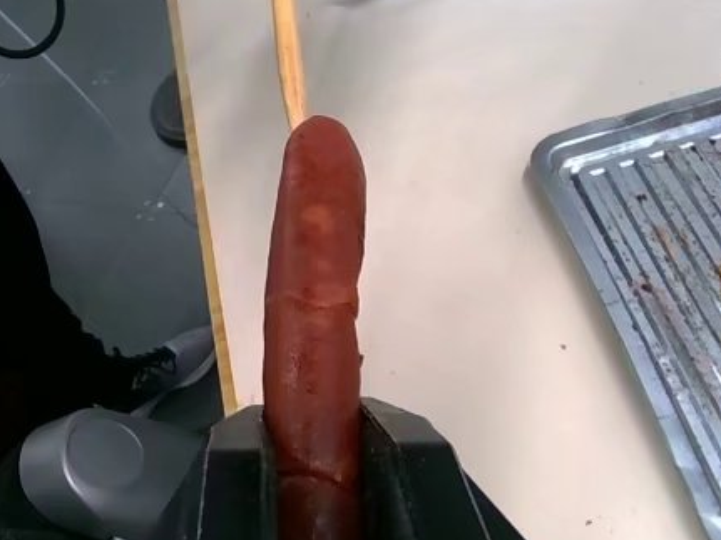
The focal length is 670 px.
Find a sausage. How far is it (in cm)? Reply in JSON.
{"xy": [311, 376], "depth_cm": 8.8}
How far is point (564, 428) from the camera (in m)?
0.24
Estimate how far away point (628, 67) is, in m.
0.32
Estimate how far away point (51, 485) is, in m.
0.42
